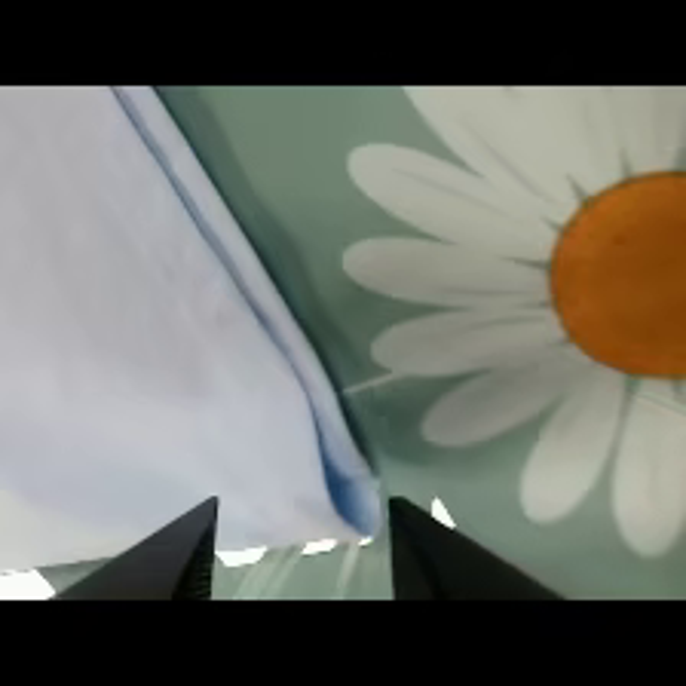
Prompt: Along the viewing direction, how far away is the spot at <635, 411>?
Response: 15 centimeters

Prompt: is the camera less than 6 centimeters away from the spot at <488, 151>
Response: no

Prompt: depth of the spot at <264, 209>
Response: 16 centimeters

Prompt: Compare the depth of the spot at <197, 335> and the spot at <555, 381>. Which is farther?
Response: the spot at <197, 335>

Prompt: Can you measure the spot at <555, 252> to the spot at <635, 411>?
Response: 4 centimeters

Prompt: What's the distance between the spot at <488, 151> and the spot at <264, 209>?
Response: 5 centimeters

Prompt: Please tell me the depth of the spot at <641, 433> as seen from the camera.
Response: 15 centimeters

